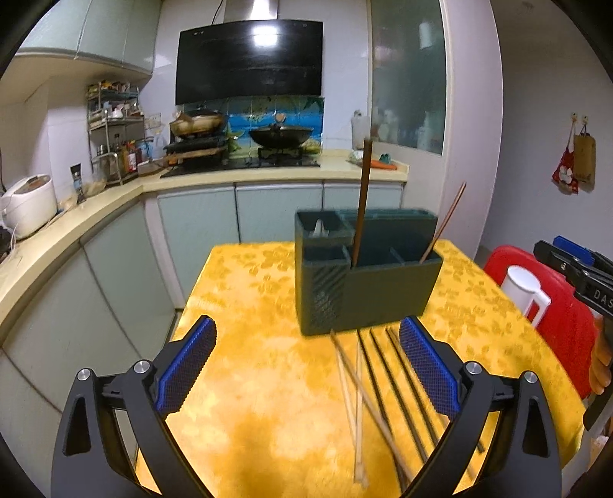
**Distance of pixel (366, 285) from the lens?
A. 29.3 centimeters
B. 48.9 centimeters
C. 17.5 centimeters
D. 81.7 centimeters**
A

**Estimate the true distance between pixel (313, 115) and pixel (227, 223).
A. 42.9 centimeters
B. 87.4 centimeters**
B

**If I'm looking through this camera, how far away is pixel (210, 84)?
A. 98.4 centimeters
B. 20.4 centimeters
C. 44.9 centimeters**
A

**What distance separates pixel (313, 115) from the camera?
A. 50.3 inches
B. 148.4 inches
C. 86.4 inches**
A

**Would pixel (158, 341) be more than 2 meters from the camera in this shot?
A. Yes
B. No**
B

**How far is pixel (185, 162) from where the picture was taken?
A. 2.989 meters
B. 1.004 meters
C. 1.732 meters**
B

